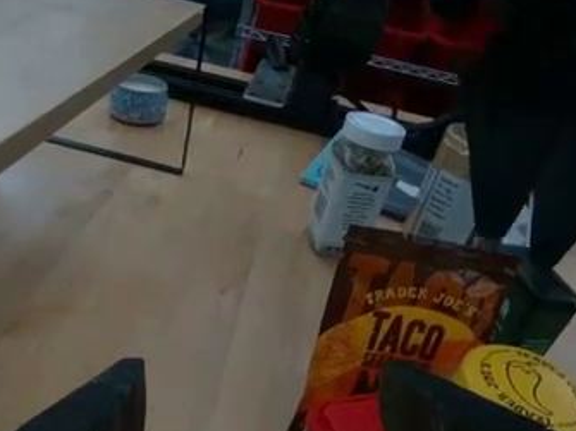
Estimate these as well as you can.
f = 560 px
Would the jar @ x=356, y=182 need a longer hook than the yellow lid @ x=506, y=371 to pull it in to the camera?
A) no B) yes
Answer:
B)
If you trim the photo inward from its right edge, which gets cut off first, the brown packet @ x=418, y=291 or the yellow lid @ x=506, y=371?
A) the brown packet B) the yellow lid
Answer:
B)
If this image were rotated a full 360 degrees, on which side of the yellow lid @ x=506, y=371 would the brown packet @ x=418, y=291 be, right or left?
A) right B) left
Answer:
B)
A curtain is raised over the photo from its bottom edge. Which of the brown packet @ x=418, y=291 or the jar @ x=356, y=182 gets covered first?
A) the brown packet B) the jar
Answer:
A)
